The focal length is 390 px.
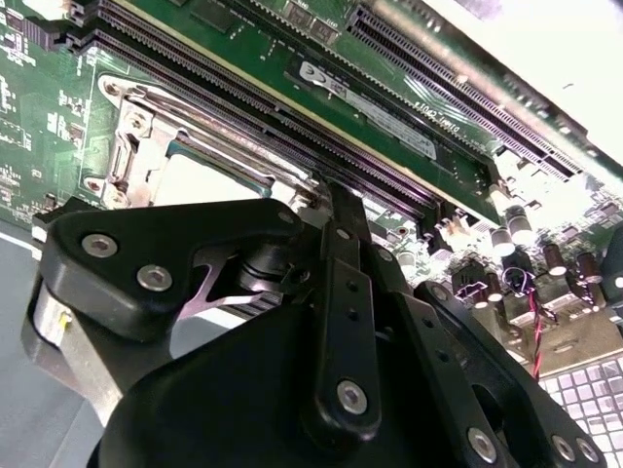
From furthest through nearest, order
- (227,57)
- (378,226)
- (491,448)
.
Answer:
(378,226), (227,57), (491,448)

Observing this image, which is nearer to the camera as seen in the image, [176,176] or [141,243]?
[141,243]

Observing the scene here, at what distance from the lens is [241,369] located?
6.8 centimetres

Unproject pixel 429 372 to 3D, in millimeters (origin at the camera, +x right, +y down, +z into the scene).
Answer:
(24, 29, 77)

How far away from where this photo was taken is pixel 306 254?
11.8cm

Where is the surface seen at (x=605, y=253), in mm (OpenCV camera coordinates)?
(125, 9, 161)

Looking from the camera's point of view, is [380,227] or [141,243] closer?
[141,243]

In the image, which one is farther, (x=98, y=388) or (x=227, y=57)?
(x=227, y=57)

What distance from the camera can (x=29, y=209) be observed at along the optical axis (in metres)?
0.20

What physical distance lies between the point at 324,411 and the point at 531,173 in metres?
0.12

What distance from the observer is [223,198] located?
0.523ft

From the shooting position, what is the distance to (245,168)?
153 millimetres

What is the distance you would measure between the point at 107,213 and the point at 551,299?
174 millimetres

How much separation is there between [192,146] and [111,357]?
0.311ft

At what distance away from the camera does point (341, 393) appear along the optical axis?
0.06 meters

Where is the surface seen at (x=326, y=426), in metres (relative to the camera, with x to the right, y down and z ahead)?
(0.003, 0.030, 0.060)

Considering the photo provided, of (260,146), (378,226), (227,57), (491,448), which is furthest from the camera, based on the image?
(378,226)

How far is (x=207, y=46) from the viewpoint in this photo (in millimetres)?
90

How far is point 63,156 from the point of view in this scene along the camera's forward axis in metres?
0.17

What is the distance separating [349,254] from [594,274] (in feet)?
0.38

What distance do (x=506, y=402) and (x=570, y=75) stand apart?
0.257 feet

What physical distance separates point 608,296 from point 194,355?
0.570 ft

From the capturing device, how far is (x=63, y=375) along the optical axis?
8.2 cm
